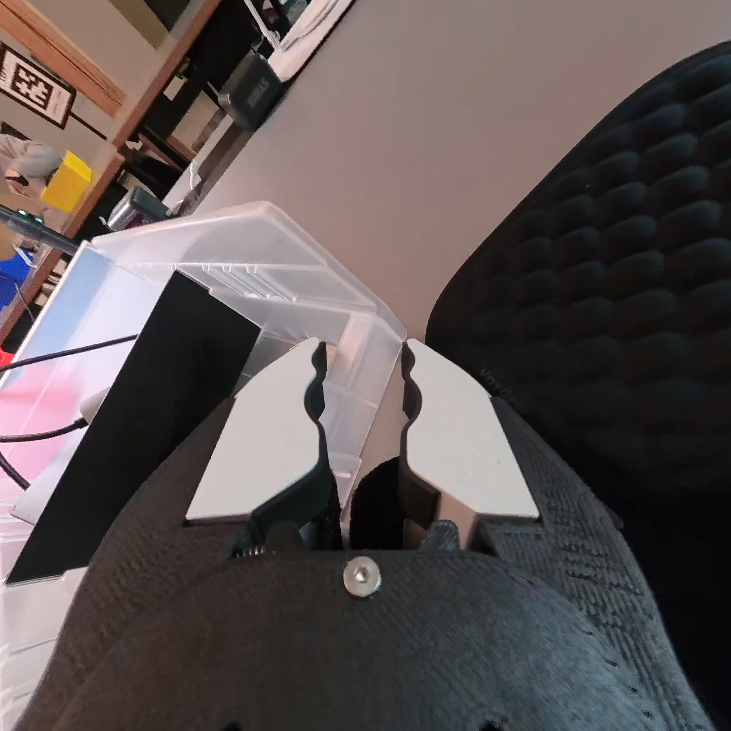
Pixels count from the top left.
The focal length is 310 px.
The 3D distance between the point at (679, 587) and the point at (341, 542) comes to 5 in.
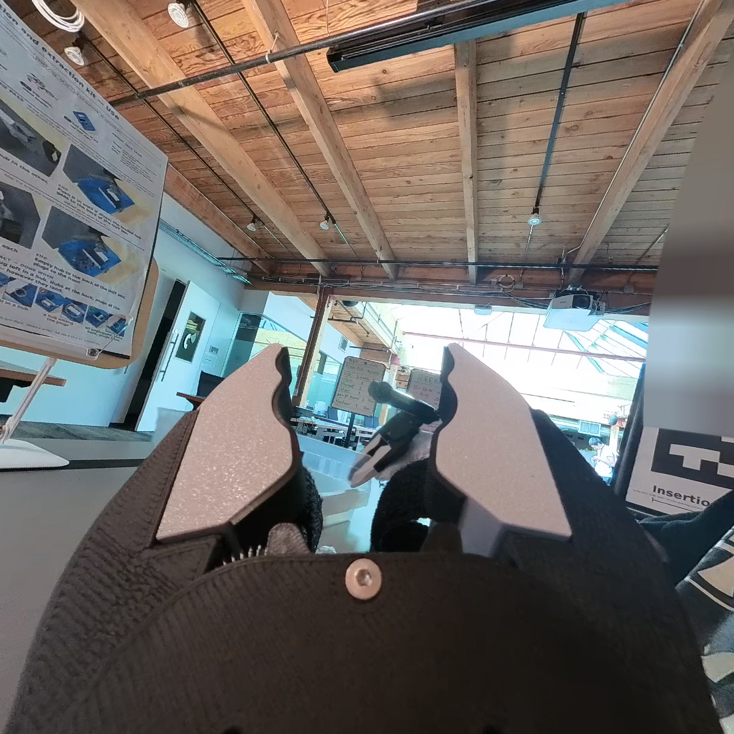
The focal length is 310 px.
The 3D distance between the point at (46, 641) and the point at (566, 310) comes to 167 in.
